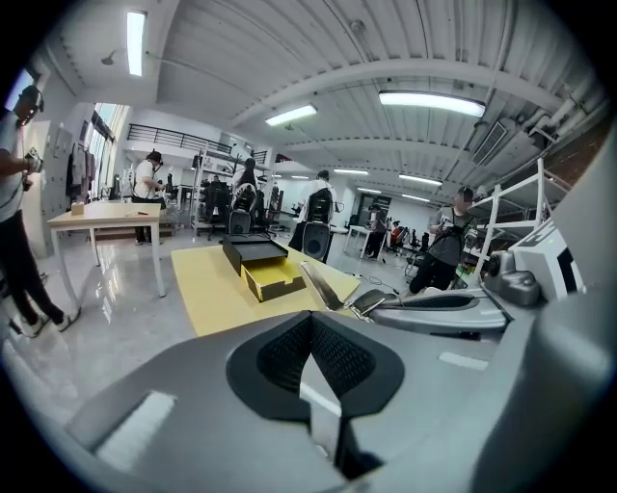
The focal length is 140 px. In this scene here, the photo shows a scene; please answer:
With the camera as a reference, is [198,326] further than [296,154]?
No

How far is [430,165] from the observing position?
9082 mm

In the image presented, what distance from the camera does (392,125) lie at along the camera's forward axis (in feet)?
20.657

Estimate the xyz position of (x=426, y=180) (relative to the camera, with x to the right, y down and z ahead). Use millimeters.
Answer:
(9728, -5452, 10040)

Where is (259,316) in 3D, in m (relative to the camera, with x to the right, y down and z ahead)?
(-0.418, 0.570, 1.031)

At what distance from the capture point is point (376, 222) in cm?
1114.4

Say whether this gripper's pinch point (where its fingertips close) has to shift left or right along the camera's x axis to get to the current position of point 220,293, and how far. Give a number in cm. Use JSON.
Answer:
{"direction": "left", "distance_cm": 84.5}

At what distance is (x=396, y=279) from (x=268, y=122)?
12.332 m

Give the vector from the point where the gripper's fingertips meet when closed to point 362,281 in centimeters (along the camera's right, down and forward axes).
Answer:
(264.8, 197.4, 729.0)

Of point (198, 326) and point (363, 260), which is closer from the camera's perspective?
point (198, 326)

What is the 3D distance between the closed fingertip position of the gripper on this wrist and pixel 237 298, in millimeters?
1305

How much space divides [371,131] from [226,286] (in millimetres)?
10893

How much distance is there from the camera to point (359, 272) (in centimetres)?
833.8

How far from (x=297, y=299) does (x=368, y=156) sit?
13.911 m

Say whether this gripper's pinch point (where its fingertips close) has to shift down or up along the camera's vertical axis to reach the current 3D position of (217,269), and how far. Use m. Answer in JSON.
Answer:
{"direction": "down", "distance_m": 0.237}

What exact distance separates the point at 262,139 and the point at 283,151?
2446 millimetres

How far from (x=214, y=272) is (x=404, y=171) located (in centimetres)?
1669.2

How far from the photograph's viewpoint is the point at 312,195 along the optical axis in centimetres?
481.6

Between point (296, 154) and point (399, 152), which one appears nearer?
point (399, 152)

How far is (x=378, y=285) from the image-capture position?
7302mm

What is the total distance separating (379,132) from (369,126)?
815 millimetres

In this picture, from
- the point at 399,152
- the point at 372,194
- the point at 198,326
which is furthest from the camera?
the point at 372,194

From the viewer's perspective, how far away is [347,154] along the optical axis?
11.935 meters

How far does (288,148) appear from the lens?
12174 millimetres

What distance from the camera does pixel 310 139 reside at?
32.877 ft

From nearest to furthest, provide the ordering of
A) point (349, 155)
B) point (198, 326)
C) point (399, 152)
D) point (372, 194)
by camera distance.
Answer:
1. point (198, 326)
2. point (399, 152)
3. point (349, 155)
4. point (372, 194)

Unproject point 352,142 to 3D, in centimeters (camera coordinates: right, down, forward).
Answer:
(291.4, -754.2, 937.6)
